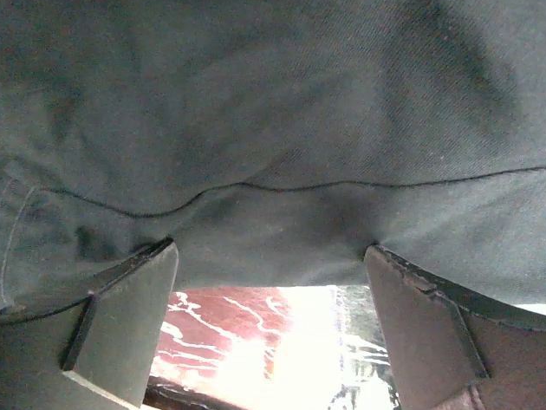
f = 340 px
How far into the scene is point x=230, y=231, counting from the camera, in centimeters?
14.2 cm
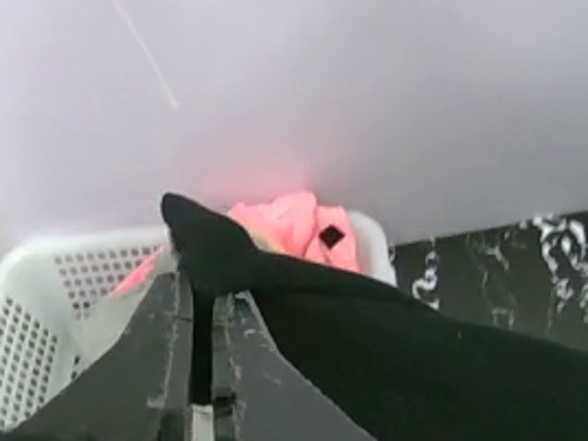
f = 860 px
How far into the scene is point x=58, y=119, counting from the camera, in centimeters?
65.3 cm
